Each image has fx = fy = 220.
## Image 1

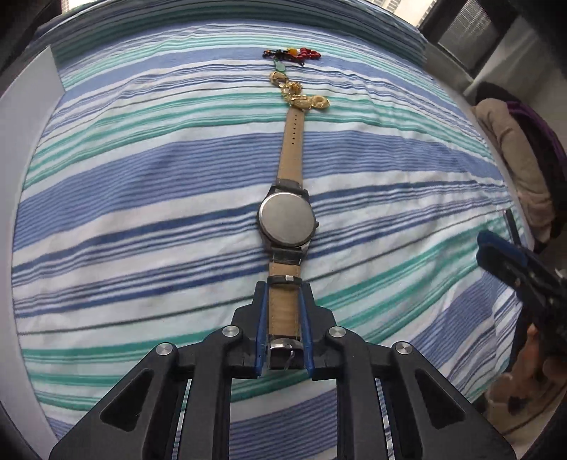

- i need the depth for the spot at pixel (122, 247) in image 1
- About 113mm
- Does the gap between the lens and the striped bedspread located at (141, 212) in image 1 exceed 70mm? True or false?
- True
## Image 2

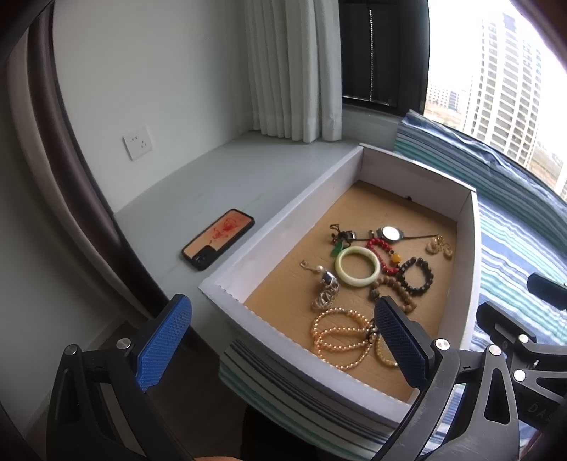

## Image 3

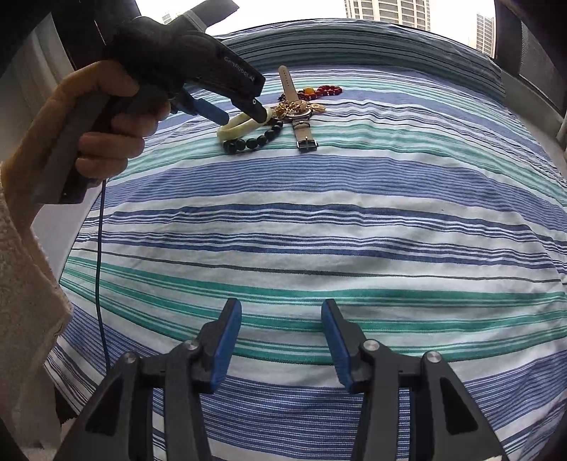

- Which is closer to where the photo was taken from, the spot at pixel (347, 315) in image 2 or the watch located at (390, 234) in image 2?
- The spot at pixel (347, 315) in image 2
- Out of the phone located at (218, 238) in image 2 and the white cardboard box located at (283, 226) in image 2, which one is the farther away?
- The phone
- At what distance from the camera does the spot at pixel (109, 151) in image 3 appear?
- About 98mm
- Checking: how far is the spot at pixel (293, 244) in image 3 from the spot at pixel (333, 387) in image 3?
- About 101mm
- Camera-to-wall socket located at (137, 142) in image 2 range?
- About 526mm
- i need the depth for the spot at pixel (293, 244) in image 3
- About 157mm
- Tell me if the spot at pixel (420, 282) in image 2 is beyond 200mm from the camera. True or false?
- True
